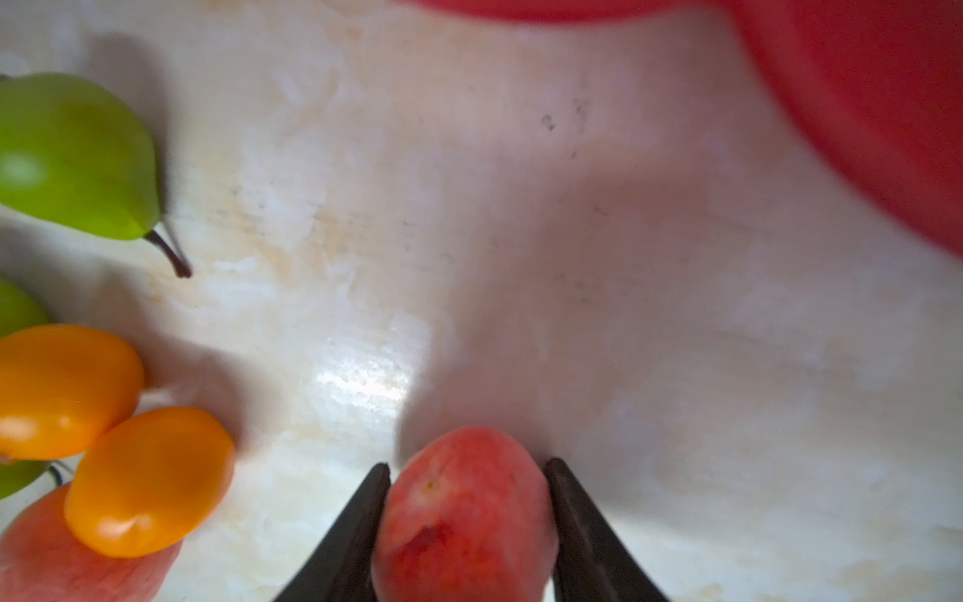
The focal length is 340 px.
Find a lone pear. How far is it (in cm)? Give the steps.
Location: (78, 156)
Endpoints: (74, 227), (124, 104)
Apparent span = √((124 - 74)² + (227 - 104)²) = 133 px
True span ≈ 2.9 cm
Distance = focal length · true span / apparent span = 340 · 2.9 / 133 = 7.4 cm
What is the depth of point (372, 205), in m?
0.088
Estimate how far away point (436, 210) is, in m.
0.086
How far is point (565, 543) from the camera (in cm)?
7.7
